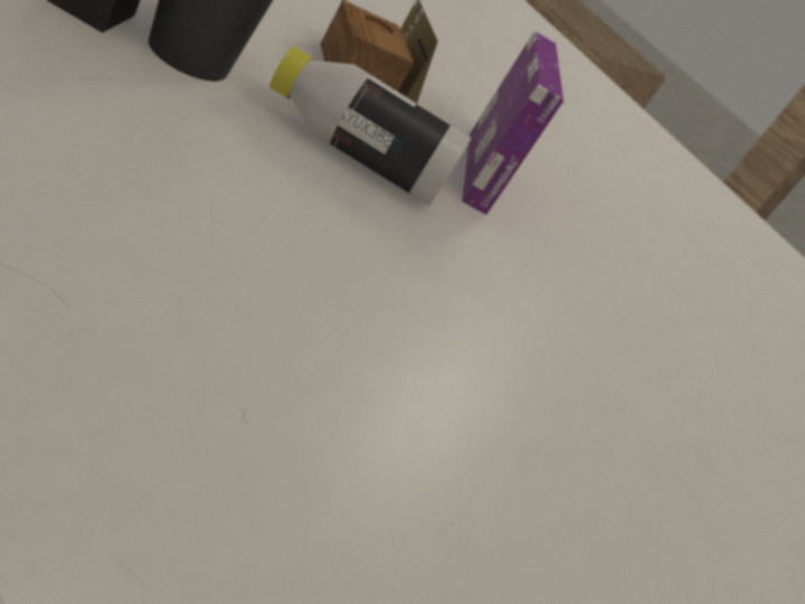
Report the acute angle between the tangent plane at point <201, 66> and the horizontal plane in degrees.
84

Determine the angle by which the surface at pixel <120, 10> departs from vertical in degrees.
0

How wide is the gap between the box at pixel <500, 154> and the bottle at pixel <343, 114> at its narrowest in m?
0.018

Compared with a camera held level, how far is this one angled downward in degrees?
30

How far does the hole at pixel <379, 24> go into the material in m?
0.003

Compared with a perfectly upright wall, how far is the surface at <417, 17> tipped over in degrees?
0

